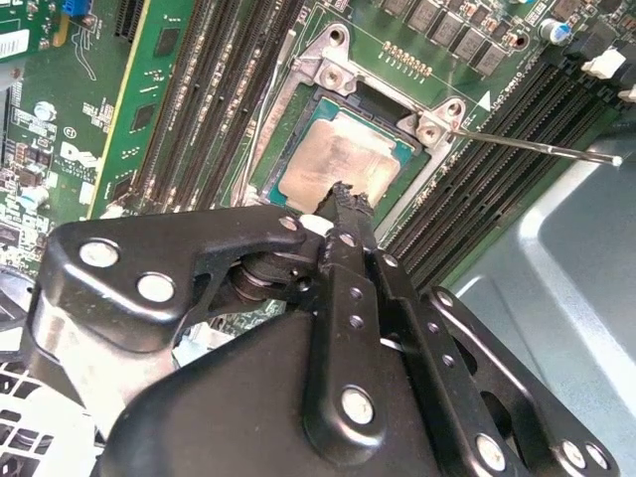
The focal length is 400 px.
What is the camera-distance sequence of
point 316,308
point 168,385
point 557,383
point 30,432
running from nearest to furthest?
point 168,385, point 316,308, point 557,383, point 30,432

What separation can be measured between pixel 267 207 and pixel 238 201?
0.245ft

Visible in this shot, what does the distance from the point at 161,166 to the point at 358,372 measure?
14.1cm

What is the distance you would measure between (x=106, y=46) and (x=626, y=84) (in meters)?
0.193

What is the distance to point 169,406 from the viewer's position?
54mm

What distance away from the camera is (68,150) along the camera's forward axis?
0.174 meters

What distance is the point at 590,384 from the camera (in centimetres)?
13.4

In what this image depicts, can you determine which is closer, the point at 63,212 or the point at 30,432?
the point at 63,212

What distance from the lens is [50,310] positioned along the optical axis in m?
0.065

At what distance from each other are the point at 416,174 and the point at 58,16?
14.8cm

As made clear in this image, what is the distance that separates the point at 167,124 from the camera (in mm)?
163

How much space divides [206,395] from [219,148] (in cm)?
13.1

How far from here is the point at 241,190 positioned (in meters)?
0.181

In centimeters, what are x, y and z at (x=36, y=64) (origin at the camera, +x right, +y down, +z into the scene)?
(-11.0, -6.8, 15.3)

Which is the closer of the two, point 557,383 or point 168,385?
point 168,385

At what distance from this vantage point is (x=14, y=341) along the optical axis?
0.806 ft

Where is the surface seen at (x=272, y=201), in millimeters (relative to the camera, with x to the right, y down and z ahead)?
(-20, -16, 183)

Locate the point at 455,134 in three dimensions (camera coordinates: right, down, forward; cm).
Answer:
(5.7, -4.1, 16.0)

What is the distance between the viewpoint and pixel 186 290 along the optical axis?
0.235ft

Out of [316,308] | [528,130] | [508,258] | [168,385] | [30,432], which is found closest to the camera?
[168,385]

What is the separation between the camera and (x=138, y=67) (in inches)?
4.93

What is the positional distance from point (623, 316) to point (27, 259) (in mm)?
274
